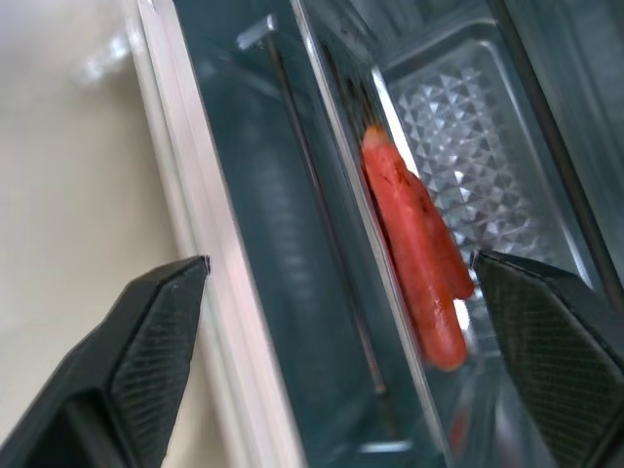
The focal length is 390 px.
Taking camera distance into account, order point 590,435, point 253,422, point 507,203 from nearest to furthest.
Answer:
point 590,435
point 253,422
point 507,203

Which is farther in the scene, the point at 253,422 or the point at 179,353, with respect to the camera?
the point at 253,422

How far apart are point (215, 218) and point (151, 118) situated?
0.043 meters

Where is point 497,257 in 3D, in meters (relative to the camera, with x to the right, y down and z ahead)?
(0.045, 0.006, 0.090)

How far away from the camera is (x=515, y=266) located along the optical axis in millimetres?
82

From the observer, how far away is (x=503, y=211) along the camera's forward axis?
0.314 m

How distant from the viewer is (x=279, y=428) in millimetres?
127

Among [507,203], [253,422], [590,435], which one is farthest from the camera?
[507,203]

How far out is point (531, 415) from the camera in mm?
78

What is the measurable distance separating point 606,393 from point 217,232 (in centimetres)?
10.8

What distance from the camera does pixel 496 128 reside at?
314 mm

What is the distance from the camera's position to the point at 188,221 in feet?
0.429

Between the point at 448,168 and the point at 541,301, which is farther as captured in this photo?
the point at 448,168

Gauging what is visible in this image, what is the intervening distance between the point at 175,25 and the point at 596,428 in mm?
161

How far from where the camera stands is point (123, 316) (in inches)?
2.63

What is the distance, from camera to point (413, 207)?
0.528 ft

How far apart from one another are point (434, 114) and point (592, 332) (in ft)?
0.988

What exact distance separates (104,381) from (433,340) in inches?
5.22

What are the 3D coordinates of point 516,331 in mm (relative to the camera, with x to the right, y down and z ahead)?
(44, 20, 81)

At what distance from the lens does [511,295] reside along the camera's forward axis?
0.083 metres

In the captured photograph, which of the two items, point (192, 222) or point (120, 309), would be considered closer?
point (120, 309)

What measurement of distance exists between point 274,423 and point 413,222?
0.093 meters

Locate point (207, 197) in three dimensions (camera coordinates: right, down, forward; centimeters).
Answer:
(-3.4, -1.3, 13.2)
